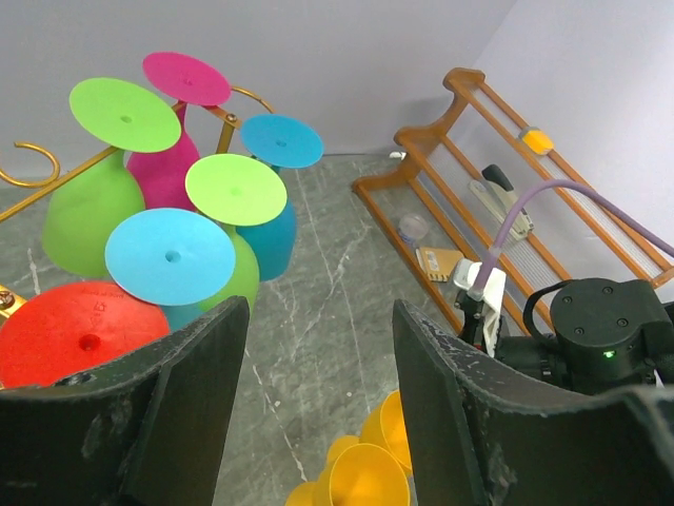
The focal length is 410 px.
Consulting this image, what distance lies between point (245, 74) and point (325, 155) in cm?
31.1

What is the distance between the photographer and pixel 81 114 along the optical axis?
0.279 metres

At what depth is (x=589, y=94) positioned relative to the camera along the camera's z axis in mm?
760

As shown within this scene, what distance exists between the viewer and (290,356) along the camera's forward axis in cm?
61.5

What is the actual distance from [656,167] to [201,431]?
2.814ft

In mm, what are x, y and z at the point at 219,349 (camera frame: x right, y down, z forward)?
(-33, 27, 118)

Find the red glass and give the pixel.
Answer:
(74, 332)

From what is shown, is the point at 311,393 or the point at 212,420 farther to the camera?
the point at 311,393

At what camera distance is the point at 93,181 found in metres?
0.326

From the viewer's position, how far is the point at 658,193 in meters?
0.704

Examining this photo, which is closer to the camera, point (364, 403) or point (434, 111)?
point (364, 403)

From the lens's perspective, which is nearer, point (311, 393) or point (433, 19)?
point (311, 393)

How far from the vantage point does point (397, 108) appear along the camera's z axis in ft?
3.094

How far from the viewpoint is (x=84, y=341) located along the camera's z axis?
0.205m

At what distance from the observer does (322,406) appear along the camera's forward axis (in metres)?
0.588

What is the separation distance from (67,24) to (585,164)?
34.10 inches

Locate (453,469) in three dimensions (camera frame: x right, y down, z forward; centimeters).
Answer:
(2.4, 4.4, 8.4)

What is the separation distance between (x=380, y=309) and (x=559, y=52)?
0.603 metres
